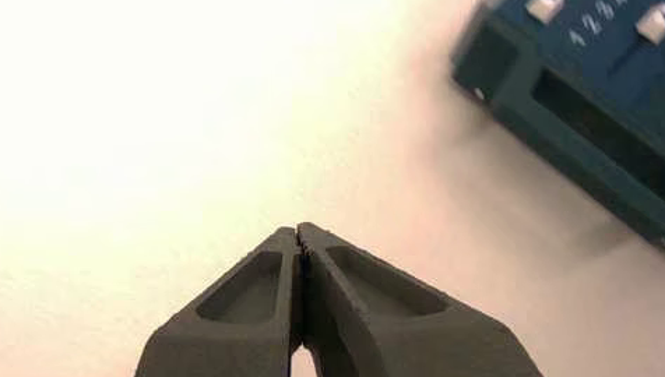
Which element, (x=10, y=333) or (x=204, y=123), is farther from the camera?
(x=204, y=123)

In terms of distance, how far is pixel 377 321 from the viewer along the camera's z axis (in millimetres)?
90

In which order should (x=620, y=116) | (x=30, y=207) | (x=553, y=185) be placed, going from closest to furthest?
(x=620, y=116) < (x=30, y=207) < (x=553, y=185)

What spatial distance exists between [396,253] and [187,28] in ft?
0.745

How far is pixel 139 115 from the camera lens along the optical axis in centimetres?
42.2

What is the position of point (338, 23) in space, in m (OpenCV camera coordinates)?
(0.004, -0.128, 0.463)

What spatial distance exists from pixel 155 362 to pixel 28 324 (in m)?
0.346

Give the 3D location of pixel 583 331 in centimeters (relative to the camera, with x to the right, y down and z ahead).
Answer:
(15.6, 9.0, 41.1)

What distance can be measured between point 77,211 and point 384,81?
0.781ft

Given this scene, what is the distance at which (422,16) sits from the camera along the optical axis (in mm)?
473

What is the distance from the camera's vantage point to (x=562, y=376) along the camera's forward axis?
40.0 cm

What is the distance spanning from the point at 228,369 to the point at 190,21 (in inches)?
16.36

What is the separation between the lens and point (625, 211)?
1.178 feet

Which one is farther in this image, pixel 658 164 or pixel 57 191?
pixel 57 191

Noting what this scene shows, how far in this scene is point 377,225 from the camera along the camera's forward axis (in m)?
0.417

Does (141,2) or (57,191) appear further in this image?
(141,2)

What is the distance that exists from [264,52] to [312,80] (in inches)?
1.67

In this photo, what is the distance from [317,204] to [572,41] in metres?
0.187

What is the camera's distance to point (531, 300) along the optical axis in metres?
0.413

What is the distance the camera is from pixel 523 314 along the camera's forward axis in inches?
16.12

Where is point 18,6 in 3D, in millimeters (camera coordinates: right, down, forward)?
(-246, -143, 440)

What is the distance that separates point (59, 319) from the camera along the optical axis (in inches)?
14.70

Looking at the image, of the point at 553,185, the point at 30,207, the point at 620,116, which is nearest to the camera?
the point at 620,116
